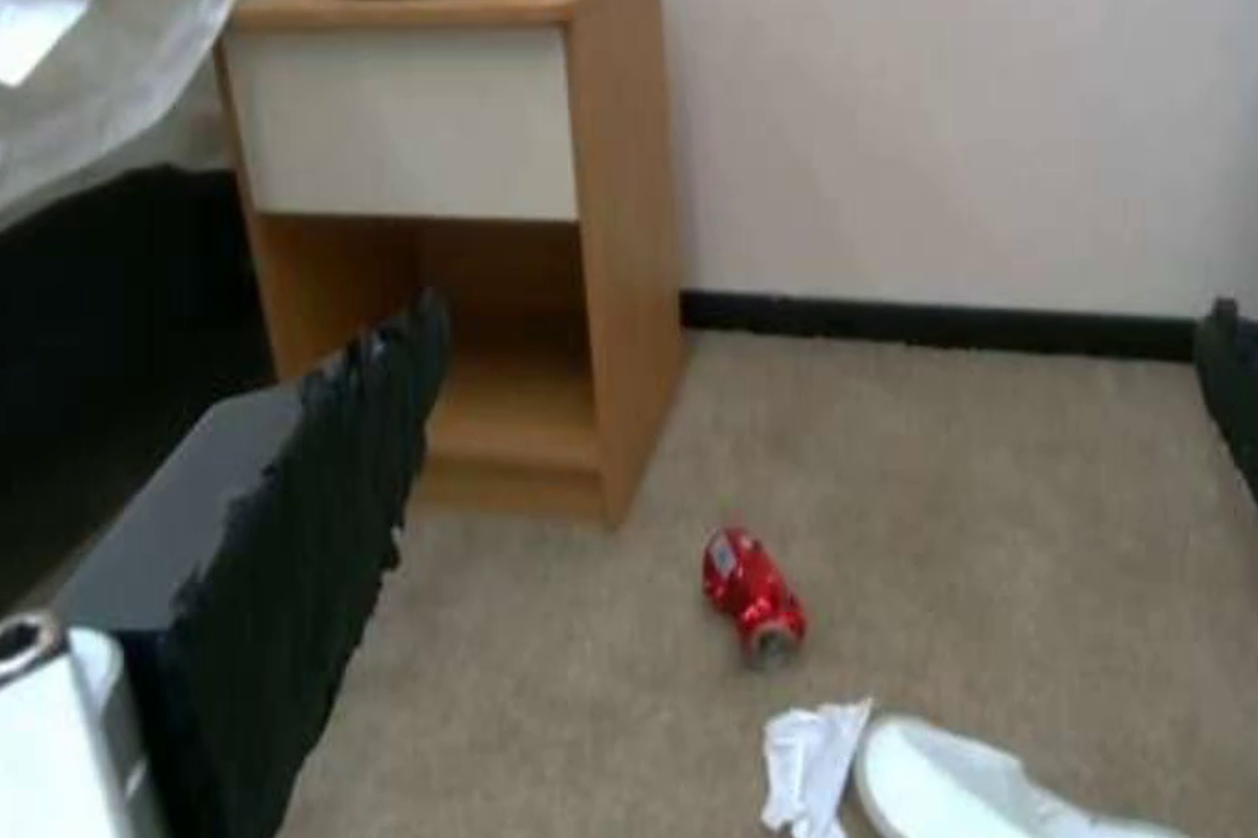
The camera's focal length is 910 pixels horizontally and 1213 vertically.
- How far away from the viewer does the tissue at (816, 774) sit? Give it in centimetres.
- 74.8 centimetres
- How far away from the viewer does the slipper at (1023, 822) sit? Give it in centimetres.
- 67.9 centimetres
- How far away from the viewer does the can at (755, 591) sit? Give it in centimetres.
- 86.9 centimetres
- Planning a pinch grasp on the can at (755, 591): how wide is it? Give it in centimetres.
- 7.4 centimetres
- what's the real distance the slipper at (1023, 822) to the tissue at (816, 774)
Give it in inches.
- 6.6 inches
